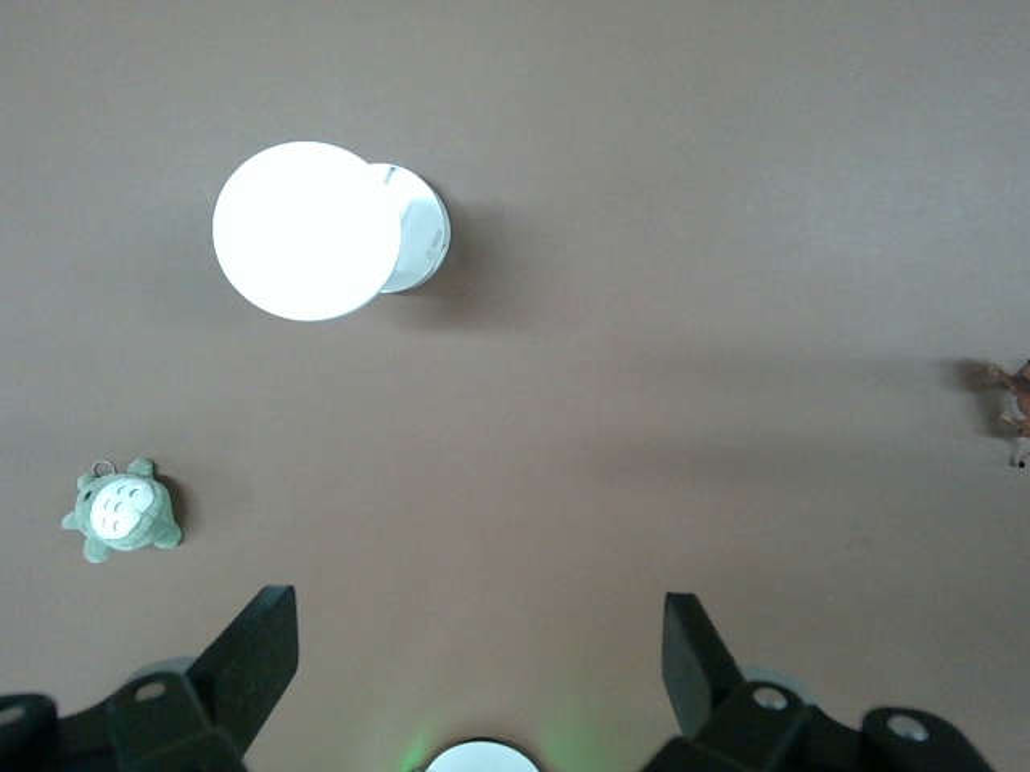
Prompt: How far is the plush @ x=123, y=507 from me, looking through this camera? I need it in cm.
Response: Somewhere near 61.9cm.

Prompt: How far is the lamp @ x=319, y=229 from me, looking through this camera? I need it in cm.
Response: Somewhere near 39.5cm.

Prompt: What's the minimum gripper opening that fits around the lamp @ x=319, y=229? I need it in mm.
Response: Close to 111mm.

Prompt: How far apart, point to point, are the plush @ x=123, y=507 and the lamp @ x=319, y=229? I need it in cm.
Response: Somewhere around 41.3cm.

